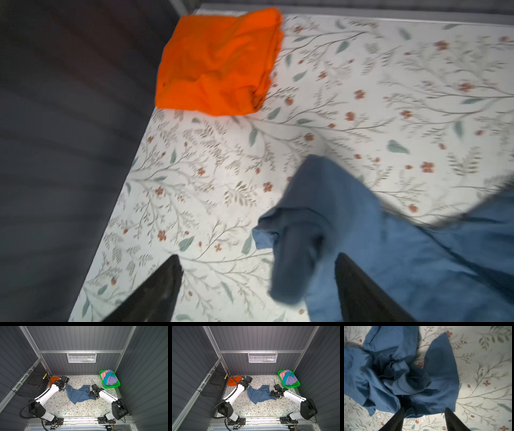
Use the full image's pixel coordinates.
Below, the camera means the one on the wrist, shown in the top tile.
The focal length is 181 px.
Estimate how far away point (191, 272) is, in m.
0.30
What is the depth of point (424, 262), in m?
0.23
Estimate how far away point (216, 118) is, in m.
0.35
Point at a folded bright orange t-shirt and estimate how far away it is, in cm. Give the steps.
Location: (217, 64)
Opposite edges: (212, 116), (225, 15)
Span in the image = √((225 − 212)² + (116 − 15)²) = 102 px
True span ≈ 20.4 cm
Depth = focal length × true span / span in the image = 181 × 20.4 / 102 = 36.2 cm
